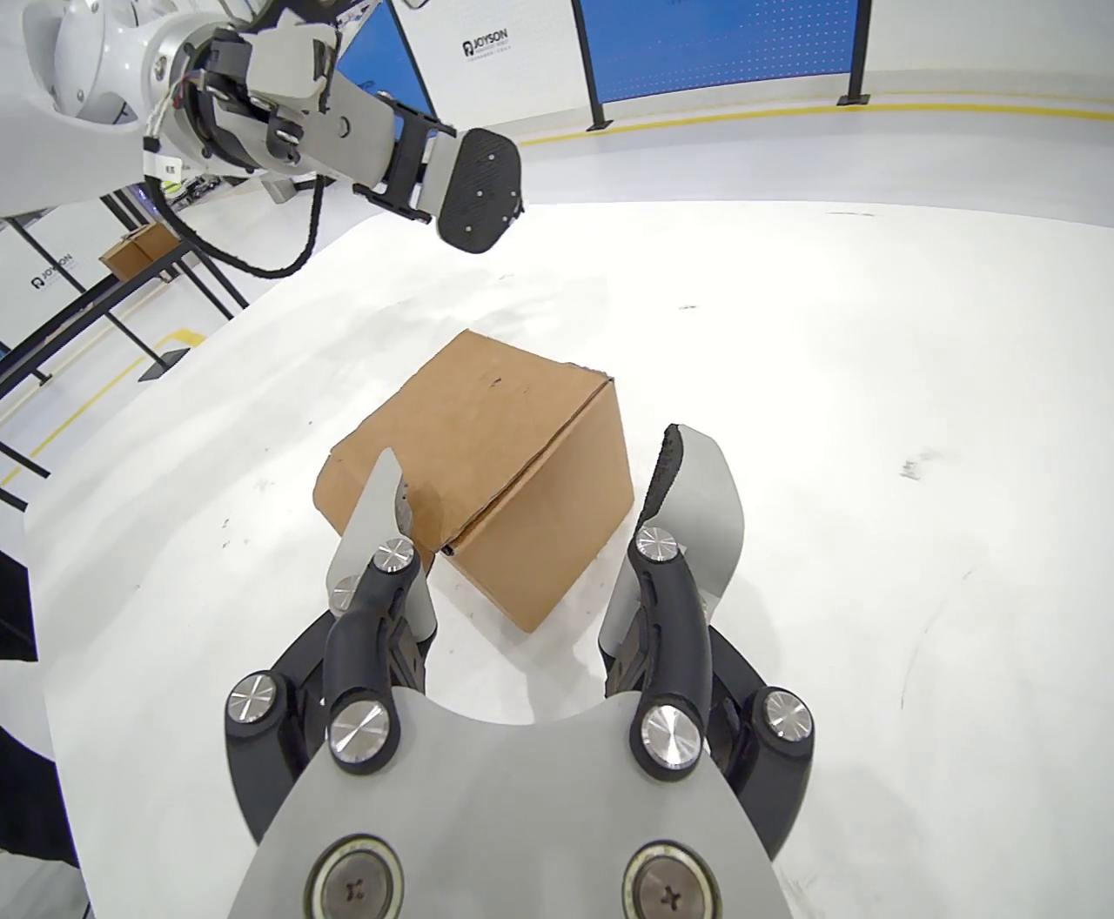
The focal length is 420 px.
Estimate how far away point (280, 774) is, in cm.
6.2
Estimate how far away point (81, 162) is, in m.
0.219
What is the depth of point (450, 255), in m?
0.448
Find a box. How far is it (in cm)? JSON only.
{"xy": [508, 445], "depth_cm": 12.9}
